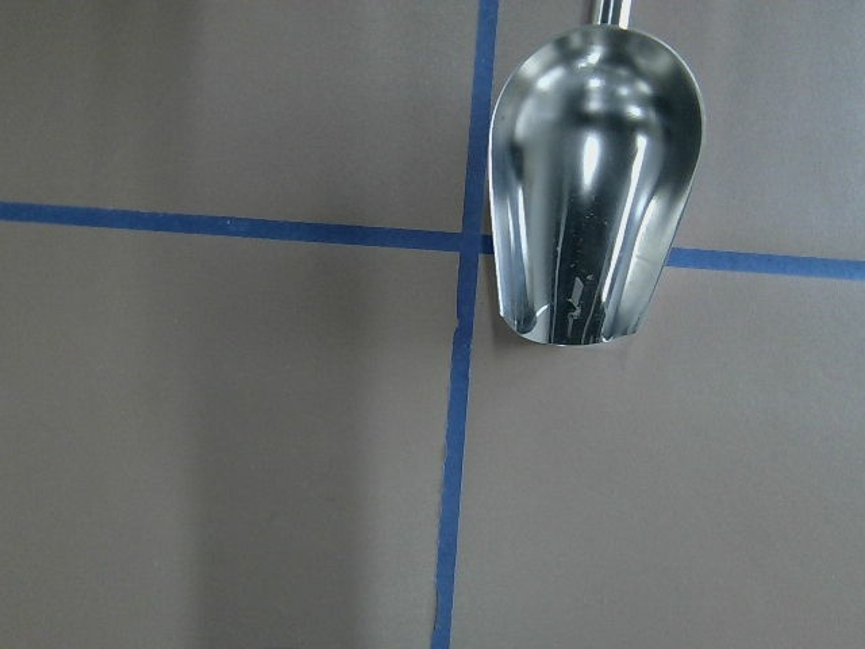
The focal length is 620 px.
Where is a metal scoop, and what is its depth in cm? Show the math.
Pixel: (595, 188)
Endpoints: (488, 173), (694, 173)
Apparent span = 694 − 488 = 206 px
Physical span ≈ 9.4 cm
Depth = focal length × physical span / apparent span = 620 × 9.4 / 206 = 28.3 cm
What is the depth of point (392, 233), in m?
0.324
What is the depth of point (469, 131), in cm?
32.3
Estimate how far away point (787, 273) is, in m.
0.323
